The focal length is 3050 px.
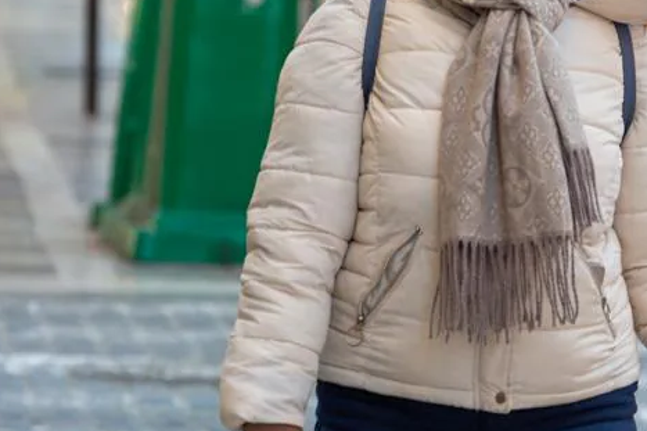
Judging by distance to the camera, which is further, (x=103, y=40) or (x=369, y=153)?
(x=103, y=40)

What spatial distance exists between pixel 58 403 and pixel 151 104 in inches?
142

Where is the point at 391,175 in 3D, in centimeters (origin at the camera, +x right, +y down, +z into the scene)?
(10, -6, 428)

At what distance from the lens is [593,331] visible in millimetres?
4321

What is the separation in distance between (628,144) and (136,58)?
8.51 meters

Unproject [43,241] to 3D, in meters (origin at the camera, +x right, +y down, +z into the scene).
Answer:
(-1.15, 0.11, 12.64)

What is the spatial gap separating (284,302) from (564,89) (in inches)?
19.4

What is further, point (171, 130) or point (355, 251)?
point (171, 130)

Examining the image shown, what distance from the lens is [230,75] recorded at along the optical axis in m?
12.0

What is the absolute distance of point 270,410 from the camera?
4.20 meters

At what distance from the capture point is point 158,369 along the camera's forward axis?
31.8 feet

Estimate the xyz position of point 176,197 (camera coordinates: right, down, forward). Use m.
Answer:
(-0.58, -0.07, 12.03)

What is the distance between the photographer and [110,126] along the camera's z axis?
1739 centimetres

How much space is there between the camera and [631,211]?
441cm

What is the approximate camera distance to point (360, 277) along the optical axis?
431 centimetres

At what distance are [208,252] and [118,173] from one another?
987 mm

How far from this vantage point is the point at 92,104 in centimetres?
1771

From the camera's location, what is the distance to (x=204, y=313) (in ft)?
35.7

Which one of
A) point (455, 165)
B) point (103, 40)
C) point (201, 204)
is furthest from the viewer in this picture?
point (103, 40)

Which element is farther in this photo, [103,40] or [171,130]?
[103,40]

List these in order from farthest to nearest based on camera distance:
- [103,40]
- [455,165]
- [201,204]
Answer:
[103,40]
[201,204]
[455,165]

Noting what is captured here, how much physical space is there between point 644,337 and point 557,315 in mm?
185

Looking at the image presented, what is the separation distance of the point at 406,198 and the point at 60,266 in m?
7.74
